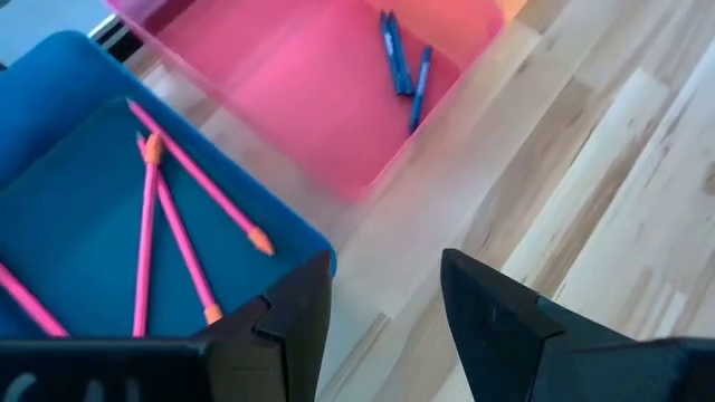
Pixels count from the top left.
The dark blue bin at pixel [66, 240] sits 28.8 centimetres from the gripper's fingertips.
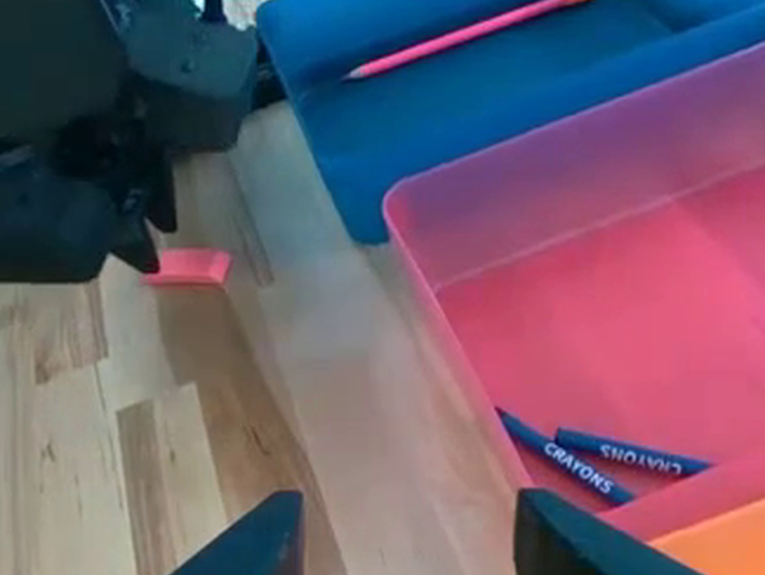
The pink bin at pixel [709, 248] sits 32.6 centimetres from the gripper's fingertips.
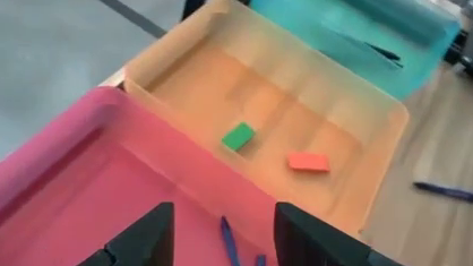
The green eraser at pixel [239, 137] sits 29.0 centimetres from the gripper's fingertips.
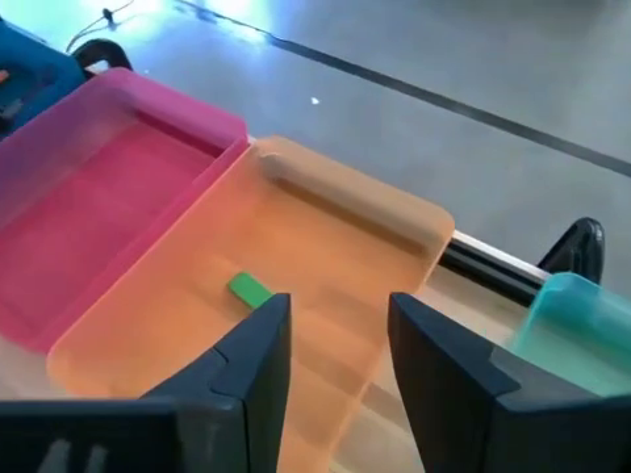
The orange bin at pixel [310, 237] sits 29.4 centimetres from the gripper's fingertips.
